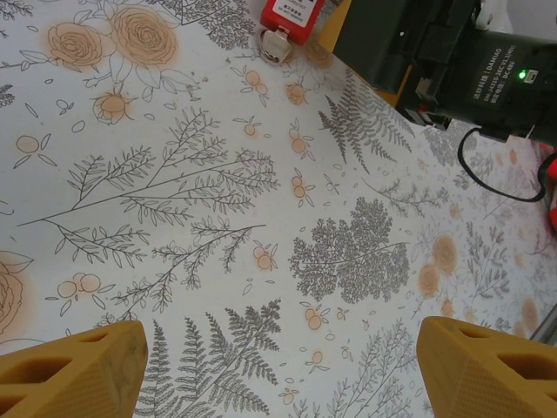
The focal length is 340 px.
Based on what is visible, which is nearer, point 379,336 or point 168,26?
point 168,26

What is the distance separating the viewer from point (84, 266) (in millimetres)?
178

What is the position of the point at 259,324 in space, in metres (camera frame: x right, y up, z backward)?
(-0.010, -0.076, -0.225)

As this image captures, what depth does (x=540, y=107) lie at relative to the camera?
0.195 meters

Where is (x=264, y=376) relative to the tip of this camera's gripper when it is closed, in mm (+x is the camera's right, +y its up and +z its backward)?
(-9, -73, -126)

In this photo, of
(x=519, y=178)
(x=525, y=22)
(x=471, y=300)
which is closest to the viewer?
(x=471, y=300)

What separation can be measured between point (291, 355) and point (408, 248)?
155mm

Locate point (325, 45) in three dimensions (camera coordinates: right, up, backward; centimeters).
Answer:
(3.4, 11.2, -23.3)

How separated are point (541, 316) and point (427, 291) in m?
0.238

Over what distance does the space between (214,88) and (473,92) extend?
0.167 meters

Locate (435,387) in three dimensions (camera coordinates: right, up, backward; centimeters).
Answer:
(4.1, -4.5, -8.5)

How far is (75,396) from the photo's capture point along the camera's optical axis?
0.064 meters

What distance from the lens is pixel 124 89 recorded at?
205mm

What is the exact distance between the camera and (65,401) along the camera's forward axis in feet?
0.202

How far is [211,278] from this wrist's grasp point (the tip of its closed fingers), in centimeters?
12.6

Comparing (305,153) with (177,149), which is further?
(305,153)

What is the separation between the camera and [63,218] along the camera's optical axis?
0.176 m

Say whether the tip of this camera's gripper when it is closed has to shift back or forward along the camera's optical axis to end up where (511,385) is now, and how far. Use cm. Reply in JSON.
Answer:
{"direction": "back", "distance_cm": 3.4}

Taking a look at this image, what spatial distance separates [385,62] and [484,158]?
294mm

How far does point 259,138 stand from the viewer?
0.823 ft

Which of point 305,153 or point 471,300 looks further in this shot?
point 471,300

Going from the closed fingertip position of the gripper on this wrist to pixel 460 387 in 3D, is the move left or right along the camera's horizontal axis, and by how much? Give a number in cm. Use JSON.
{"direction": "right", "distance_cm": 3.9}

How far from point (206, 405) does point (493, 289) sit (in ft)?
1.130

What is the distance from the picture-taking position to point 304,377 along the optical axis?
0.235 metres

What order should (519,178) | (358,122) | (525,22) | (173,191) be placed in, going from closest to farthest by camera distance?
(173,191), (358,122), (519,178), (525,22)

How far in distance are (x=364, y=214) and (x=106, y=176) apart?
201mm

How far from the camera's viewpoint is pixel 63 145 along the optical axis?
182 mm
